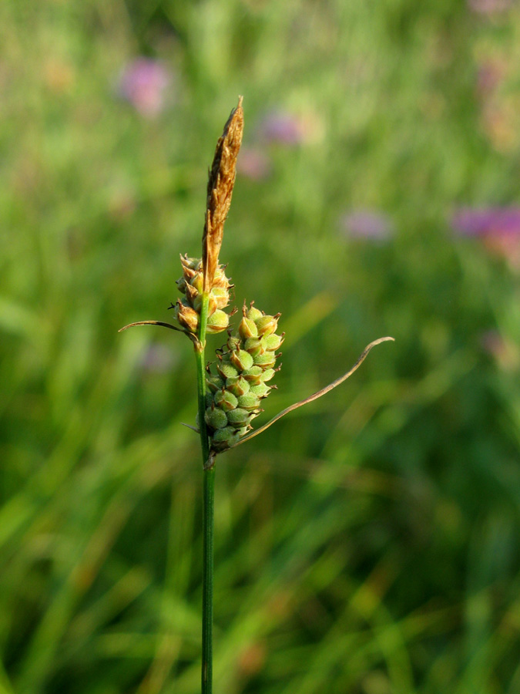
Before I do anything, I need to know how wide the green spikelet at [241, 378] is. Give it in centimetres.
0.7 centimeters
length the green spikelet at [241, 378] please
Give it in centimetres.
1.5 centimeters
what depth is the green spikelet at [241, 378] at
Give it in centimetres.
9.5 centimeters
